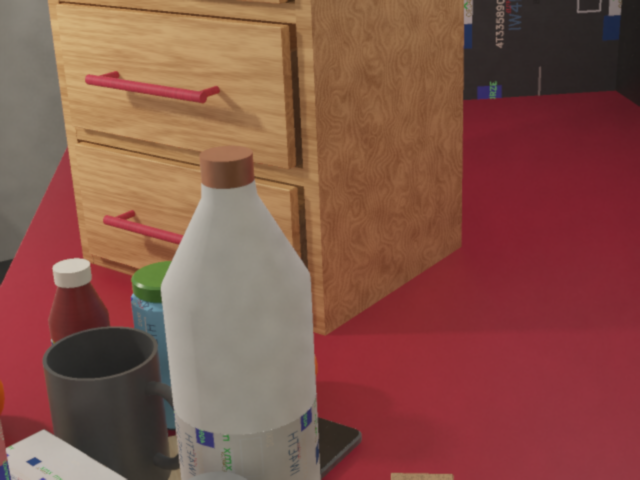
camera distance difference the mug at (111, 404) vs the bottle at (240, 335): 188 millimetres
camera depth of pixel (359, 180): 1040 millimetres
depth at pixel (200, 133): 1043 millimetres
